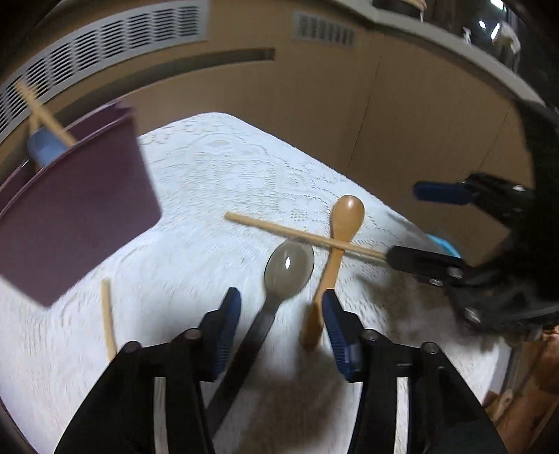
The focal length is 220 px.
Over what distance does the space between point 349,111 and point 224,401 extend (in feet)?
2.593

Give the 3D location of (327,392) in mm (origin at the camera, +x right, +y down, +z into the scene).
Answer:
(31, 101, 109)

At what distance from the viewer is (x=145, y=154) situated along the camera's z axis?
0.232 m

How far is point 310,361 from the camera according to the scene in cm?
12.2

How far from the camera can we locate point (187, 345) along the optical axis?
6.9 centimetres

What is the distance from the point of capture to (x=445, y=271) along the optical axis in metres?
0.088

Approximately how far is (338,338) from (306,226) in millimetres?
116

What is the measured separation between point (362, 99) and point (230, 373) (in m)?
0.792

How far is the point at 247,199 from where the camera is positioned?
0.660 feet

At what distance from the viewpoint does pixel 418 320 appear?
140 mm

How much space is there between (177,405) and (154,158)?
27.4cm

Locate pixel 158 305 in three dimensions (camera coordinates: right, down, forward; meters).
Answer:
(-0.089, 0.051, 0.133)

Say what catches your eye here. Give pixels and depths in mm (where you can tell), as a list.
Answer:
- wooden spoon (344, 224): 179 mm
- white lace tablecloth (196, 217)
- grey translucent spoon (288, 269): 145 mm

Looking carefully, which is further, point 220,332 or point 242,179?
point 242,179

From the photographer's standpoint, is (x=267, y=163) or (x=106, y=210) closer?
(x=106, y=210)

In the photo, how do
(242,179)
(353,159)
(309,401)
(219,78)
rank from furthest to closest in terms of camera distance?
(353,159), (219,78), (242,179), (309,401)

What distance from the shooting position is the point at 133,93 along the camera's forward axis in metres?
0.198

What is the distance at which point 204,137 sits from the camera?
265 mm
